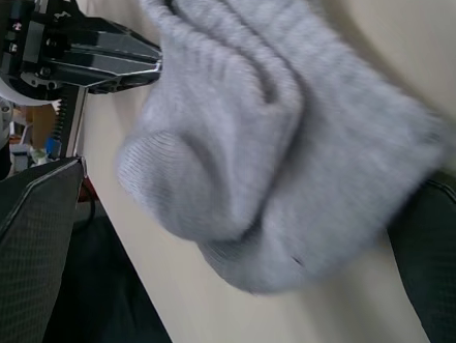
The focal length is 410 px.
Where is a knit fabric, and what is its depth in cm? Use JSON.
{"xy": [273, 150], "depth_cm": 8.8}
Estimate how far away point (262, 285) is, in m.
0.108
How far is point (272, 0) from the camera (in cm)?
9.5
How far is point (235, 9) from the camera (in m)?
0.102
